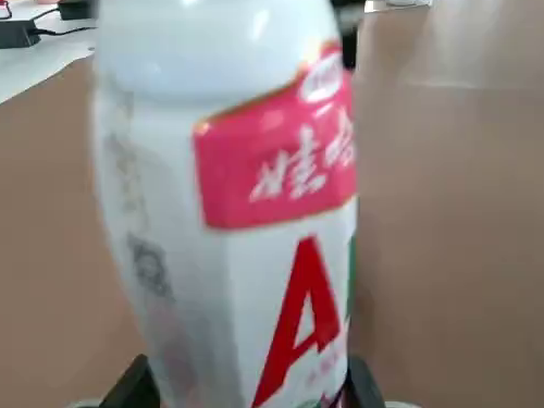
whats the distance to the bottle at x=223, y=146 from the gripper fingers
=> Distance is 108 millimeters.
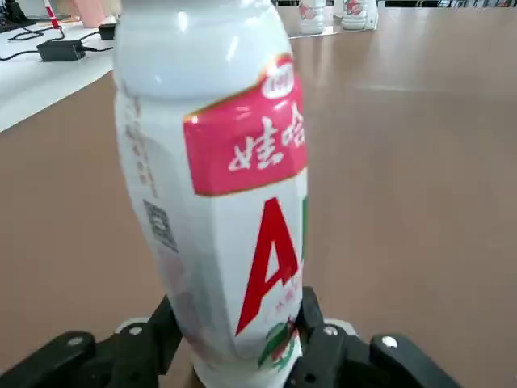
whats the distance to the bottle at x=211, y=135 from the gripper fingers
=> Distance is 111 millimeters.
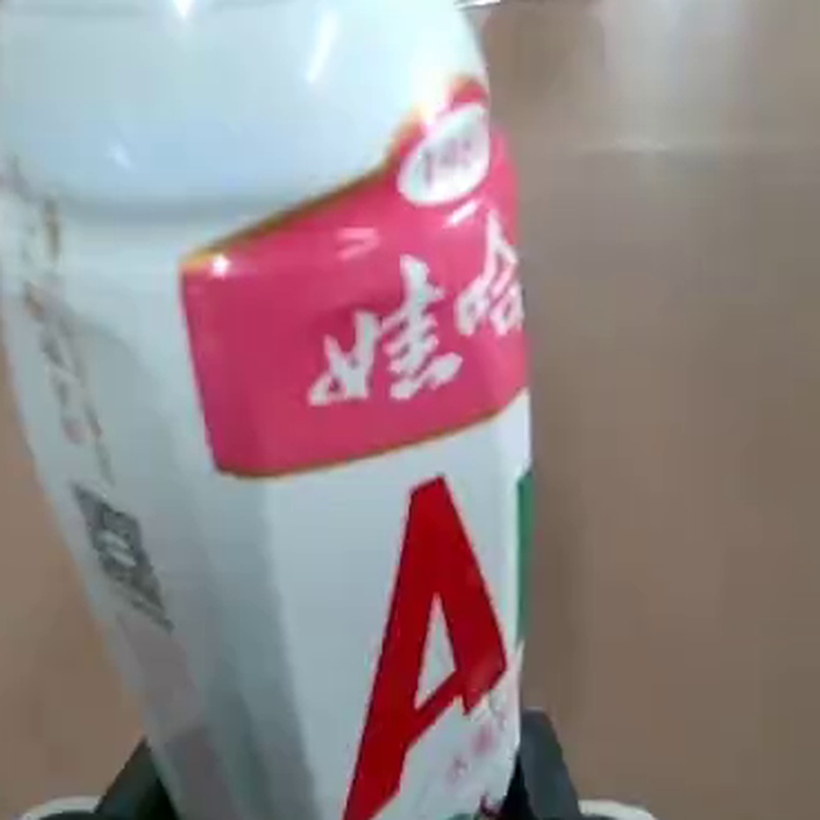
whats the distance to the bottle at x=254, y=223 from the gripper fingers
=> Distance is 116 millimeters.
